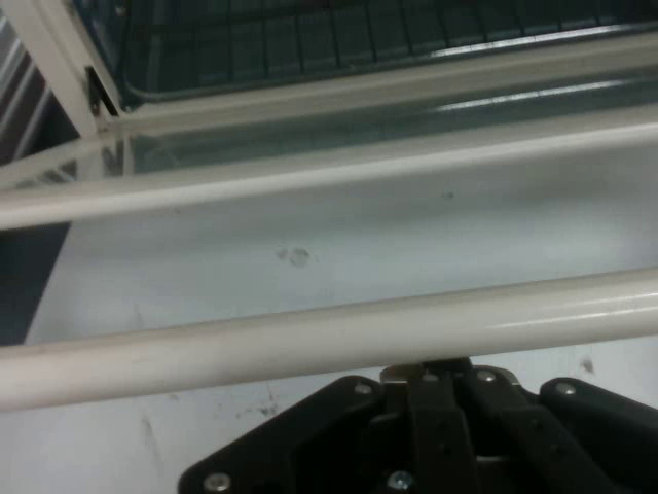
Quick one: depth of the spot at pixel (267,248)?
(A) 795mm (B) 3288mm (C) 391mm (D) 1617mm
(C)
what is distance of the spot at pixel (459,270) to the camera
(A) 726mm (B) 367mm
(B)
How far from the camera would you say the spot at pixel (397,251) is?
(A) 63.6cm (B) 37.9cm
(B)
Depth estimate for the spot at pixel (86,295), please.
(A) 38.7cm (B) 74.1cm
(A)
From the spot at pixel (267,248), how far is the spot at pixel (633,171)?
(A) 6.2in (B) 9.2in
(B)
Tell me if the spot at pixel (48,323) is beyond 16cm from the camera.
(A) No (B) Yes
(B)
